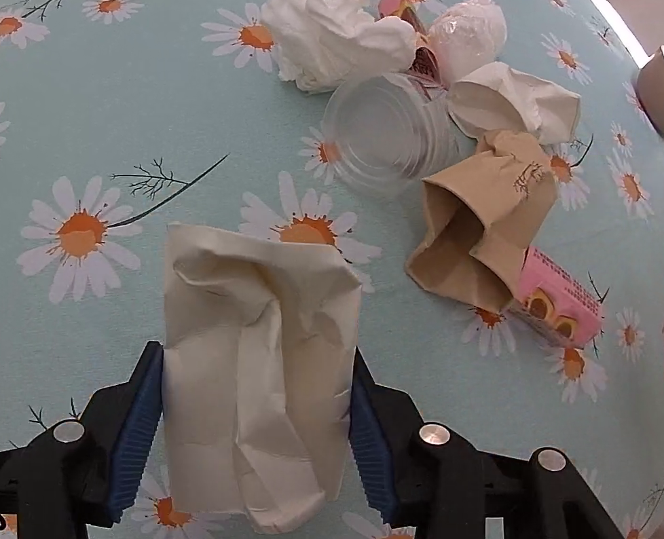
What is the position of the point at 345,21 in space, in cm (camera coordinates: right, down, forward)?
(1.0, -10.8, 16.2)

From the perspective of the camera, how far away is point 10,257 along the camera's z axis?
150 mm

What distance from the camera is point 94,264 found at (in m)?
0.162

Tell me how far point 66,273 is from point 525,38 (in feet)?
1.304

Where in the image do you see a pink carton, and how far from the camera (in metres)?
(555, 306), 0.193 metres

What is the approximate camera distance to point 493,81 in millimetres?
200

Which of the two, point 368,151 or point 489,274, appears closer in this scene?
point 489,274

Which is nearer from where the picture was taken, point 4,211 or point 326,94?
point 4,211

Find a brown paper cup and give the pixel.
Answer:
[482,214]

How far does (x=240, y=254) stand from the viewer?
0.089m

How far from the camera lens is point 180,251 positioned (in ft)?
0.294

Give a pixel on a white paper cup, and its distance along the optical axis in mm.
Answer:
(509, 98), 198 mm

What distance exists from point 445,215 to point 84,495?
0.542 ft

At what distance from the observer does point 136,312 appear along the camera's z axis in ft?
0.535

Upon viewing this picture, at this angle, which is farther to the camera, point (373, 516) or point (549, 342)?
point (549, 342)

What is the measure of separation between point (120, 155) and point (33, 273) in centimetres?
7.2

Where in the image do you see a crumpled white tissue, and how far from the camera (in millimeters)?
[261,350], 91 millimeters

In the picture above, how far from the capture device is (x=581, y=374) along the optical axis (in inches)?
8.78

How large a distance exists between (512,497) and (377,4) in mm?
306

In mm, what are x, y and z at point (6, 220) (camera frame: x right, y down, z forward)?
(-153, -22, 153)

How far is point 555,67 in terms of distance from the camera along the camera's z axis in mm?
311

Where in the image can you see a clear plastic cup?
(386, 133)
